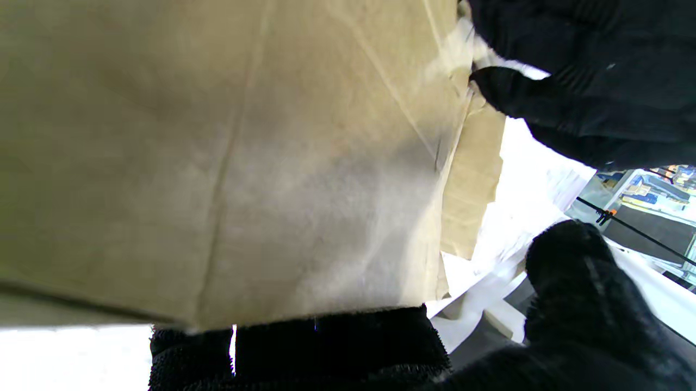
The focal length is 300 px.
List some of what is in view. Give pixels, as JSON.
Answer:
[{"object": "cardboard", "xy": [229, 163]}]

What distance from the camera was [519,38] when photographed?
9.9 centimetres

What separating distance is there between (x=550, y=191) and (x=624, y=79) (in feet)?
1.59

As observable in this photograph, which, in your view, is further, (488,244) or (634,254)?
(634,254)

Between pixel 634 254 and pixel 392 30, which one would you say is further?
pixel 634 254

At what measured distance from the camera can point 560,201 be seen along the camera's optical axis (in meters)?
0.60

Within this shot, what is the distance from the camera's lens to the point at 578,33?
88mm

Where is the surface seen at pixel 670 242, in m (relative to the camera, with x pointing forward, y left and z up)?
(1.615, -1.832, -0.239)

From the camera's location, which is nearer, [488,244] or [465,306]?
[488,244]

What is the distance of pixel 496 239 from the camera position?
1.470ft

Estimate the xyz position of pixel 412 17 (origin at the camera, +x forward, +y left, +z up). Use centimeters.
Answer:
(11.3, -2.7, 7.0)

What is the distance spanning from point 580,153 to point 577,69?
0.06m

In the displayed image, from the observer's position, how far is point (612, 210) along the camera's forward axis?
71.78 inches

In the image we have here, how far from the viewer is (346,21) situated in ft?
0.30

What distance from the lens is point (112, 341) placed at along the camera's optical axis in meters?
0.12

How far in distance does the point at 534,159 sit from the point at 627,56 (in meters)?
0.28

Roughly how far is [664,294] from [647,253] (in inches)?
12.86

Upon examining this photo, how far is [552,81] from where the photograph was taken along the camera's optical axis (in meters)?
0.11
